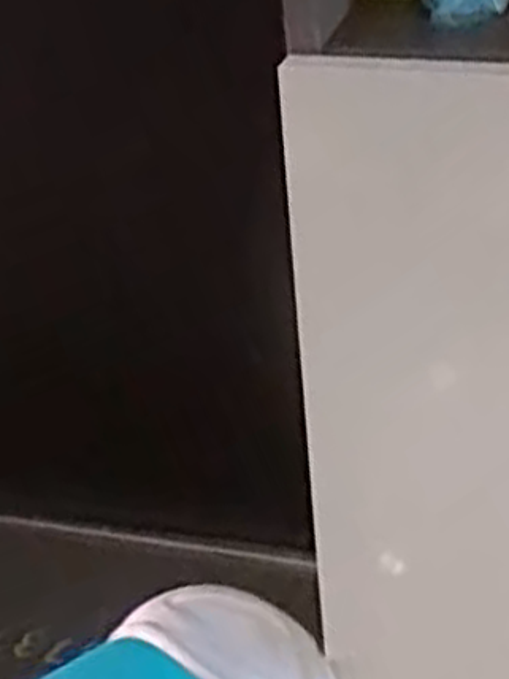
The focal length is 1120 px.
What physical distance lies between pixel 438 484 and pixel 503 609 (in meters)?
0.11

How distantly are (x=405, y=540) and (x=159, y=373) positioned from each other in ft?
2.94

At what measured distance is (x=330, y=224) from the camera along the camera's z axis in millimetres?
620

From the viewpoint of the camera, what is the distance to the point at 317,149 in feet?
1.86

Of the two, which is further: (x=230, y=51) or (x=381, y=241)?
(x=381, y=241)

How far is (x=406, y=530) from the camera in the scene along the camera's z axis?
767 millimetres

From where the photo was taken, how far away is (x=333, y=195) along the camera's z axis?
602 mm

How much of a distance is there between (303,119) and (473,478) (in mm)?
315

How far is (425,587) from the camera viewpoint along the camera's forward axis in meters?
0.78

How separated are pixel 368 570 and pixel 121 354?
86.1 centimetres

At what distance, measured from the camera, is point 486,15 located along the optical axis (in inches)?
22.49

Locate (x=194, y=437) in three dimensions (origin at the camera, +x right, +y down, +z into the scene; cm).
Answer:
(-9.0, 14.8, 170.6)

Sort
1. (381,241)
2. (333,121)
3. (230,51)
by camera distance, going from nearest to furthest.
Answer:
1. (230,51)
2. (333,121)
3. (381,241)

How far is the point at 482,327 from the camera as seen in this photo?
2.288 ft

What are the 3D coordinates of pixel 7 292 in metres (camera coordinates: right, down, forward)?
(-0.290, -0.054, 1.351)

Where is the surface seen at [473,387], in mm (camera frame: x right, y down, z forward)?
(143, 32, 722)

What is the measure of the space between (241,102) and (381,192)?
0.343 feet

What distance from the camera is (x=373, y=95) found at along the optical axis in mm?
539

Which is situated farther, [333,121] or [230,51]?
[333,121]

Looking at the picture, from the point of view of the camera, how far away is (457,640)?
79.1cm

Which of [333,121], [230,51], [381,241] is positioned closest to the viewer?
[230,51]

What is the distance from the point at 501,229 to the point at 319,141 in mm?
142
